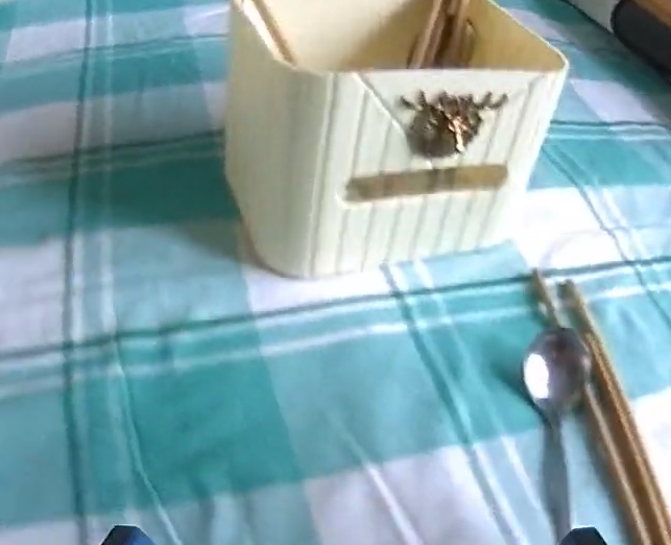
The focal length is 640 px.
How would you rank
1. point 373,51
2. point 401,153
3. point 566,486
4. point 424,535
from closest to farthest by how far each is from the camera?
point 424,535 < point 566,486 < point 401,153 < point 373,51

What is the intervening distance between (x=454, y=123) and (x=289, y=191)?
8.6cm

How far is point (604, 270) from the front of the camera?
0.393m

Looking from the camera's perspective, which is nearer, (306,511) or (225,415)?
(306,511)

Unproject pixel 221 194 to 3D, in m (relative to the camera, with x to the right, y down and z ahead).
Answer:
(-0.071, -0.049, 0.398)

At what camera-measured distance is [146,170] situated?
1.342 ft

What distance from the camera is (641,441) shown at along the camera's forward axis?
0.293m

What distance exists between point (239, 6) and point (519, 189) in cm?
18.6

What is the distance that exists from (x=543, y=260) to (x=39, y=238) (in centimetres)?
30.7

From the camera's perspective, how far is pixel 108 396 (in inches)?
11.15

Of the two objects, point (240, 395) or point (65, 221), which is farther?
point (65, 221)

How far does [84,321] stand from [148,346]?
0.040 meters

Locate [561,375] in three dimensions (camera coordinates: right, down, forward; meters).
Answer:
(0.114, 0.049, 0.307)

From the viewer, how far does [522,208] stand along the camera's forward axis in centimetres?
42.6

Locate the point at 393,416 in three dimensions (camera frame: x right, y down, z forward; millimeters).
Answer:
(27, 66, 294)

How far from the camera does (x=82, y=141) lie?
42.8cm

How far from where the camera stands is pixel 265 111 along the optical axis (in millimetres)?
303

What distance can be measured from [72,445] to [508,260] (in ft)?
0.881

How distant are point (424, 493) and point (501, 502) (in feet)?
0.118

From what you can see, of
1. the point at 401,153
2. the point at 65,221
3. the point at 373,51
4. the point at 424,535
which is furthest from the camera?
the point at 373,51

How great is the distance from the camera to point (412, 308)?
345 millimetres

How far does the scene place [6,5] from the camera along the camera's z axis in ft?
1.939

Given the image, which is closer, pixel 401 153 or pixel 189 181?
pixel 401 153
